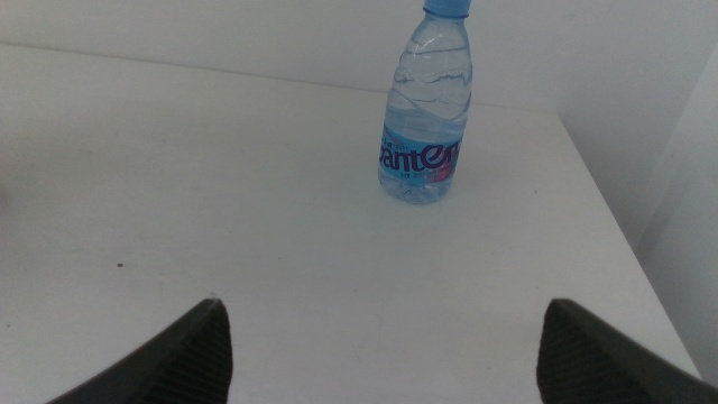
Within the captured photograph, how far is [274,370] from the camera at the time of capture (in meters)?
0.277

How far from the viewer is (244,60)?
617mm

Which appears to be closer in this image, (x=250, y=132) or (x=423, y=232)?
(x=423, y=232)

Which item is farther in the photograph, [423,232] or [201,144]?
[201,144]

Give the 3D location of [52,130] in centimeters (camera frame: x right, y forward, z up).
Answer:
(-27.1, 46.1, 6.7)

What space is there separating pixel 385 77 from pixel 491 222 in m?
0.274

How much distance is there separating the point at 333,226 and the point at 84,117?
0.916ft

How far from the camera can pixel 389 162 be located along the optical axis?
1.361ft

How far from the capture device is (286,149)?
48.1cm

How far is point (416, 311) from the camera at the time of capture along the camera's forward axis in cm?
32.6

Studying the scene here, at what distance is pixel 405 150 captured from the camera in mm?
402

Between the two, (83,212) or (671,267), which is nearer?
(83,212)

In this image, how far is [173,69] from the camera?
2.009 ft

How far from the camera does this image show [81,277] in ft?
1.045

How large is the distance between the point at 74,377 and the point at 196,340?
208 mm

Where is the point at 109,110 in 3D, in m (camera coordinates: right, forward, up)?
(-0.240, 0.505, 0.093)

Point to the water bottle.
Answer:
(427, 112)

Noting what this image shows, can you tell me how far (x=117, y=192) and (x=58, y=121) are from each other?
140mm
